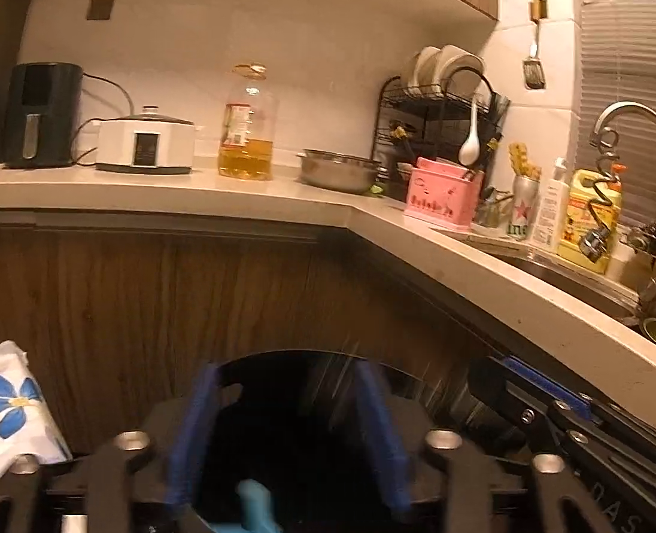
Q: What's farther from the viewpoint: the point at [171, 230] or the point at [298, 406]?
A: the point at [171, 230]
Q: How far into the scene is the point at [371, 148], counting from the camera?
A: 135 centimeters
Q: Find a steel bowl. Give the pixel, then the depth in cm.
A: [339, 170], 108 centimeters
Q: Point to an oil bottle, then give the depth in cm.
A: [246, 128], 95 centimeters
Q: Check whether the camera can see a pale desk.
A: yes
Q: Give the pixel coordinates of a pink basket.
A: [443, 194]
